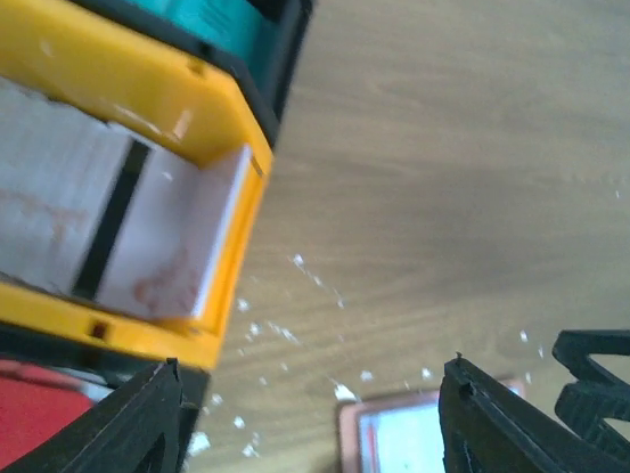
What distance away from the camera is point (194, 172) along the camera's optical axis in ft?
0.821

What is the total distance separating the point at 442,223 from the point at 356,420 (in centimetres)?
15.8

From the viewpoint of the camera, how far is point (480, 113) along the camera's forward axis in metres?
0.392

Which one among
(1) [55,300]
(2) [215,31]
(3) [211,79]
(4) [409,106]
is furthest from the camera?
(4) [409,106]

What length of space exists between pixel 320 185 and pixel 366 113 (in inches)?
2.89

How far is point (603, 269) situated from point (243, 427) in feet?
1.220

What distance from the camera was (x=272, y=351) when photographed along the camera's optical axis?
0.261 m

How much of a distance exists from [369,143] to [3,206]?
0.752ft

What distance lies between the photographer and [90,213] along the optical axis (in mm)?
212

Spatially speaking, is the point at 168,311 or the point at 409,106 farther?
the point at 409,106

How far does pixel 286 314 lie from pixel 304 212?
0.066 metres

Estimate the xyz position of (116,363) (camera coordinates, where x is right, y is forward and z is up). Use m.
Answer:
(-0.070, 0.157, -0.045)

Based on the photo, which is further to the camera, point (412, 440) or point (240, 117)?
point (412, 440)

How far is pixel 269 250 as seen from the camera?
27.3 centimetres

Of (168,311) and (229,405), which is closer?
(168,311)

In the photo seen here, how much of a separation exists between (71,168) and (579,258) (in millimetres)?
418

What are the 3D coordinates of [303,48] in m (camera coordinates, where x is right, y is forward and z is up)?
(-0.008, 0.317, 0.135)

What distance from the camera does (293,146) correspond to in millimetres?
296

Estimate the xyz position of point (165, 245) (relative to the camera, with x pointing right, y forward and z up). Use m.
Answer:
(-0.078, 0.232, -0.005)

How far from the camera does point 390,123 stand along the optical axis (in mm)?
340

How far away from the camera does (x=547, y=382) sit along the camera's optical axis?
0.362 m

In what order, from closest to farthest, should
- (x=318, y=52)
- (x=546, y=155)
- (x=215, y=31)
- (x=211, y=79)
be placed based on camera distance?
(x=211, y=79), (x=215, y=31), (x=318, y=52), (x=546, y=155)

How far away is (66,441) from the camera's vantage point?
0.203 ft
